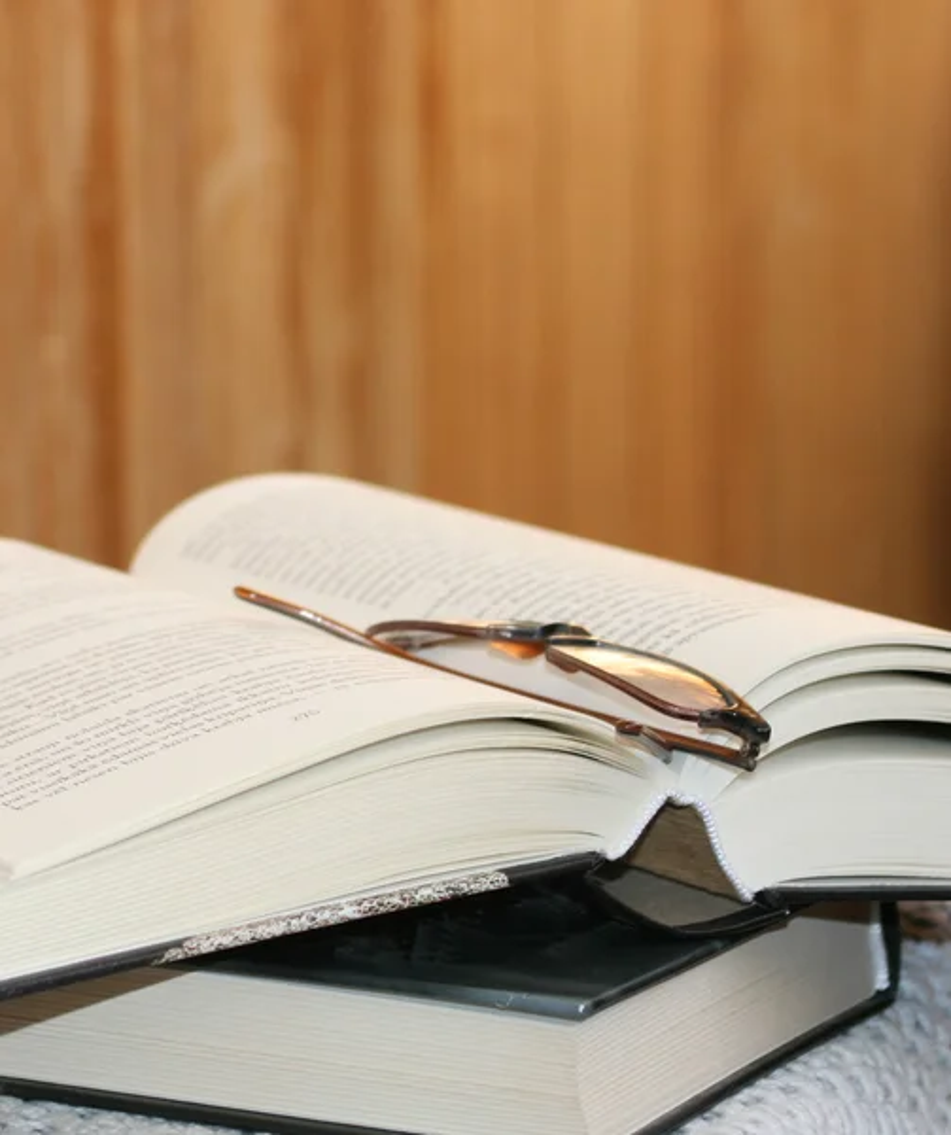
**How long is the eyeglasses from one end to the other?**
It's about 0.135 m long.

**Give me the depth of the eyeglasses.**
Around 0.648 m.

